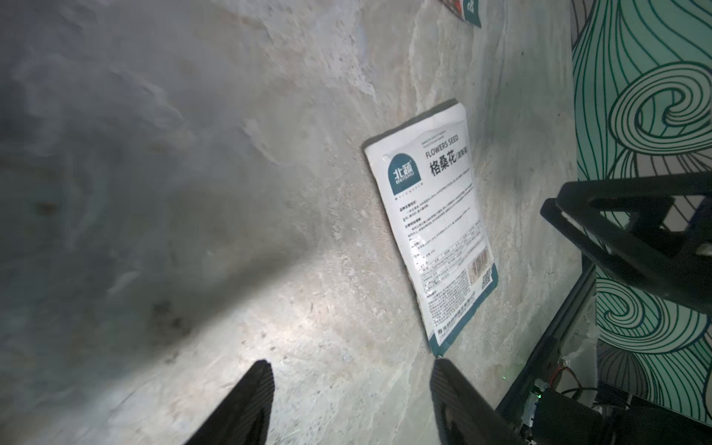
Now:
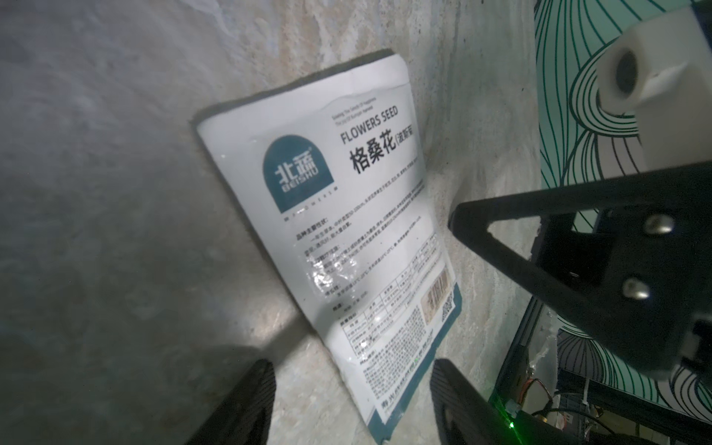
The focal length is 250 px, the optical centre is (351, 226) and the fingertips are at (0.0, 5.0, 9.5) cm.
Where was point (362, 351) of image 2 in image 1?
[428, 289]
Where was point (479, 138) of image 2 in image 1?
[517, 156]
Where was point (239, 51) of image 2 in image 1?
[380, 110]
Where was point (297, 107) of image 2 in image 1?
[405, 138]
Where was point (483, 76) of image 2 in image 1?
[521, 108]
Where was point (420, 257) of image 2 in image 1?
[468, 235]
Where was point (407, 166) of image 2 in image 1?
[462, 173]
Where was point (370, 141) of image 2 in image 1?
[441, 157]
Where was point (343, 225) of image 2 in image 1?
[424, 206]
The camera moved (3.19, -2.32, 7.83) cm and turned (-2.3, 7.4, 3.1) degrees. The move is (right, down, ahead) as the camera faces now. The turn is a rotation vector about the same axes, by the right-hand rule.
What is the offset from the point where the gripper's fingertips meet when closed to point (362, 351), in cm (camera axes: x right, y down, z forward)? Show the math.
In image 1: (428, 289)
Lens distortion: small
Corrected for the turn = (428, 289) rotated by (2.3, -7.4, -3.1) degrees = (396, 273)
Parallax in y = 273 − 351 = -78 px
Pixels from centre = 273 − 226 = 47 px
Depth = (focal length × move down − pixels from centre × move ahead) ÷ parallax = (250 × (-2.32) − 47 × 7.83) ÷ (-78) = (-580 − 368.01) ÷ (-78) = -948.01 ÷ (-78) = 12.2 cm
Right of the camera ≈ 0.6 cm
Down from the camera ≈ 5.7 cm
From the fingertips = (right, down, depth) − fingertips = (0.6, 5.7, 12.2) − (0.0, 5.0, 9.5) = (0.6, 0.7, 2.7) cm
Between the fingers? no
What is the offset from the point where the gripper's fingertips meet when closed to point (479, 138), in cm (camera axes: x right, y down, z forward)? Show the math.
In image 1: (517, 156)
Lens distortion: small
Corrected for the turn = (517, 156) rotated by (2.3, -7.4, -3.1) degrees = (472, 143)
Parallax in x = 472 − 479 = -7 px, too small to triangulate
Depth ≈ 21.2 cm
Right of the camera ≈ 10.9 cm
Down from the camera ≈ -7.0 cm
From the fingertips = (right, down, depth) − fingertips = (10.9, -7.0, 21.2) − (0.0, 5.0, 9.5) = (10.9, -12.0, 11.7) cm
Between the fingers? no
